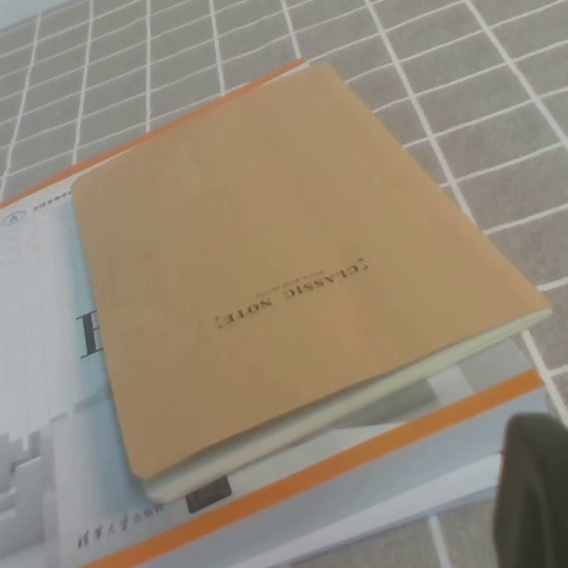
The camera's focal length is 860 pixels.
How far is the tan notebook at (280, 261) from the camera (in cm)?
33.7
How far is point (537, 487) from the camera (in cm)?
9.4
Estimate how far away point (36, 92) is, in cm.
62.5
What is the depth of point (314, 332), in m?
0.301
